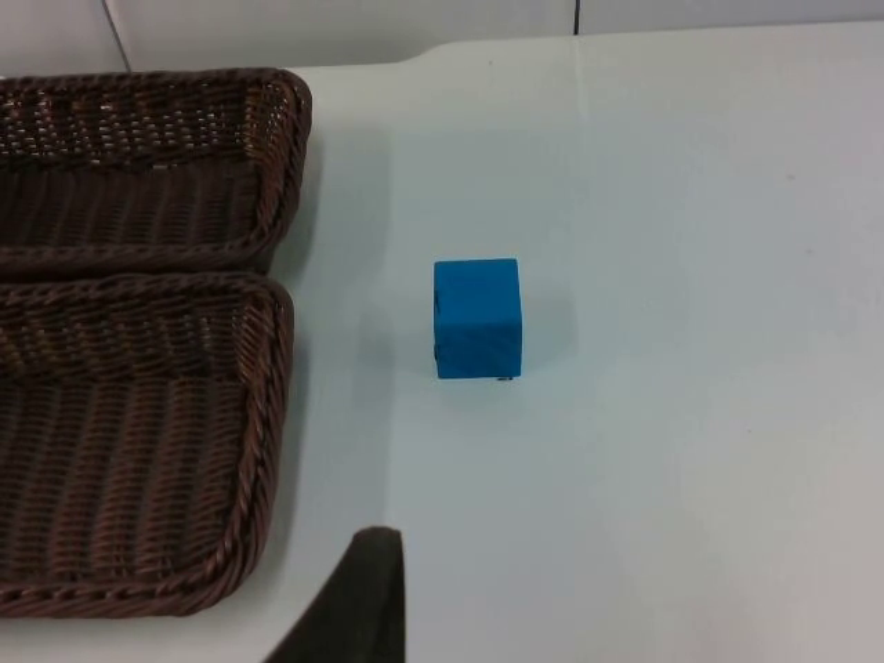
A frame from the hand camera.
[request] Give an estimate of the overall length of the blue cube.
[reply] 6.7 cm end to end.
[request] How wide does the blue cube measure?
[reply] Roughly 4.7 cm.
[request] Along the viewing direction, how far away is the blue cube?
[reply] Close to 45.2 cm.
